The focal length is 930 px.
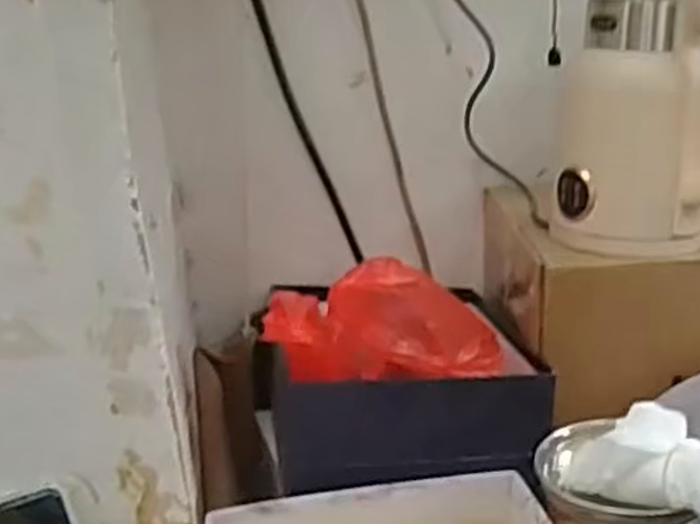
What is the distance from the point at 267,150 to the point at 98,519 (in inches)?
16.46

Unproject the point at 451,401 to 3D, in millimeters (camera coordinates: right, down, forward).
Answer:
(91, 125, 816)

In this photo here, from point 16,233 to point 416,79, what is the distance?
0.487m

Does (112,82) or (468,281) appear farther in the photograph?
(468,281)

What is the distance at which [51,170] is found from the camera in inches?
24.64

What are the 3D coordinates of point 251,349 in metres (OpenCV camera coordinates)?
(-0.104, 0.094, 0.989)

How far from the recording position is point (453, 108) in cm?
101.0

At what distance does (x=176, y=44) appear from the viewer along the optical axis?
0.947 metres

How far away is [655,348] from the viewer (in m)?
0.977

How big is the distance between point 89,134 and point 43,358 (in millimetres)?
165

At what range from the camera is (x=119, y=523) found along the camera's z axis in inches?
28.65

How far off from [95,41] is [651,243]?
1.638 feet

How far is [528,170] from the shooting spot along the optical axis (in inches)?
40.57

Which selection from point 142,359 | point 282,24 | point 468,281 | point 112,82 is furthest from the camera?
point 468,281

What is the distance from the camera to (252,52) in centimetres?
95.7

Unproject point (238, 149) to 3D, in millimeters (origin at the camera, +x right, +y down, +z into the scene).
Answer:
(-114, -116, 993)

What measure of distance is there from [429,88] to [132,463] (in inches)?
19.89

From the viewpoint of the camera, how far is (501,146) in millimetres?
1023

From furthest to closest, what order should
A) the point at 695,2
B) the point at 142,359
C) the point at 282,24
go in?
the point at 282,24 > the point at 695,2 > the point at 142,359

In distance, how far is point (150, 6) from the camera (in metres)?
0.927

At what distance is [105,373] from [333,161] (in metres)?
0.407

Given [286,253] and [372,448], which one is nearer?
[372,448]

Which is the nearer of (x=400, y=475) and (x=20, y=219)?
(x=20, y=219)
